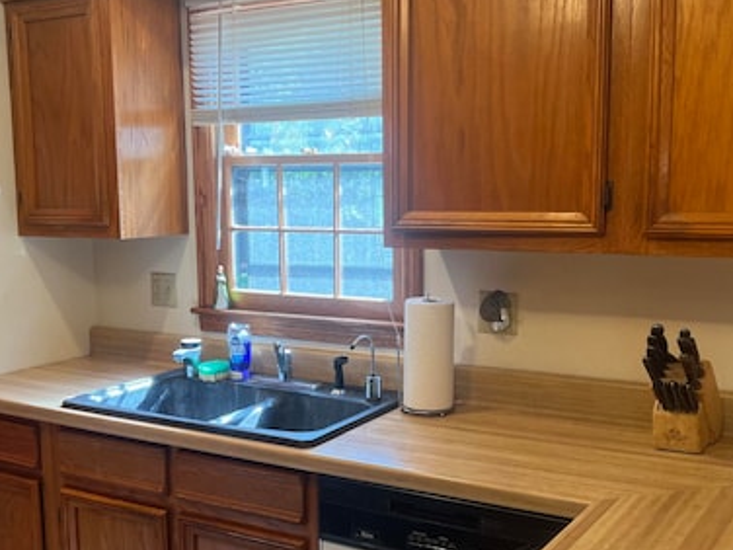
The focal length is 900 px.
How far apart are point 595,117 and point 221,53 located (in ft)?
4.50

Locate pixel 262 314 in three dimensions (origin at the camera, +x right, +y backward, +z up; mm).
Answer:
(-336, -2880, -129)

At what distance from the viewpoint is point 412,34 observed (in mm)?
2164

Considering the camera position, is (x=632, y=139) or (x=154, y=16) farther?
(x=154, y=16)

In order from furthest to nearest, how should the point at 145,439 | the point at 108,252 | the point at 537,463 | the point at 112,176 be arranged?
the point at 108,252 → the point at 112,176 → the point at 145,439 → the point at 537,463

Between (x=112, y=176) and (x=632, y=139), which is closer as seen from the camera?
(x=632, y=139)

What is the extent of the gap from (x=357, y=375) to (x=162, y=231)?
2.71 feet

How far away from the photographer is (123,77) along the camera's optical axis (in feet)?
8.93

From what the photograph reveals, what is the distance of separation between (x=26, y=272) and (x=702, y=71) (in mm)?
2216

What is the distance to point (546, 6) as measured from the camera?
1996 millimetres

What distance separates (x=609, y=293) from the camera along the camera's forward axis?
89.6 inches

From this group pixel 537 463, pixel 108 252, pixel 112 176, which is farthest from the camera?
pixel 108 252

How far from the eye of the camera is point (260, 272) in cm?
297

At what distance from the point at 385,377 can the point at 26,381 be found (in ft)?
3.81

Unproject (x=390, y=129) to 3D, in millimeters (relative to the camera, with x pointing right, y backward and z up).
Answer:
(60, -2204, 355)

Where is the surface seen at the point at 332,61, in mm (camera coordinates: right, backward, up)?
(-100, -2663, 629)

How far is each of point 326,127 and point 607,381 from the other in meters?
1.14

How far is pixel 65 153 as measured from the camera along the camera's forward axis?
283 cm

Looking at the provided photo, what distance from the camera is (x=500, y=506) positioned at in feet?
5.85

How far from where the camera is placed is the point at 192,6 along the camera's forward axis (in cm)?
290

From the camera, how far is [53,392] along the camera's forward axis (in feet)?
8.78

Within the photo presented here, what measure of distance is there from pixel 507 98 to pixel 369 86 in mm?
643

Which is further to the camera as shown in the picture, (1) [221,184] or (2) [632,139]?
(1) [221,184]
